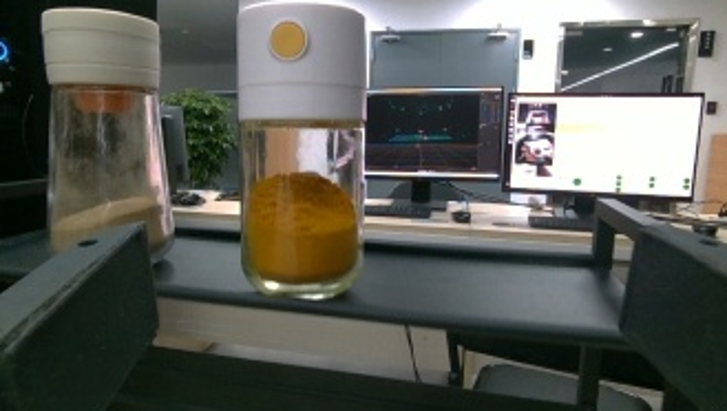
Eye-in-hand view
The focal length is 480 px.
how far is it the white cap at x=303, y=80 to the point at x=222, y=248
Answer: 16.0 cm
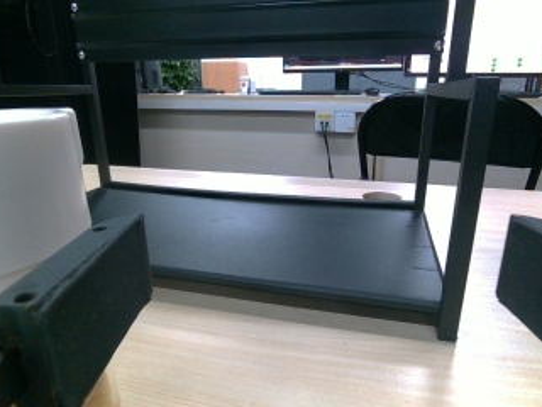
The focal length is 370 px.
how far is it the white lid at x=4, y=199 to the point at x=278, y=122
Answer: 163.6 cm
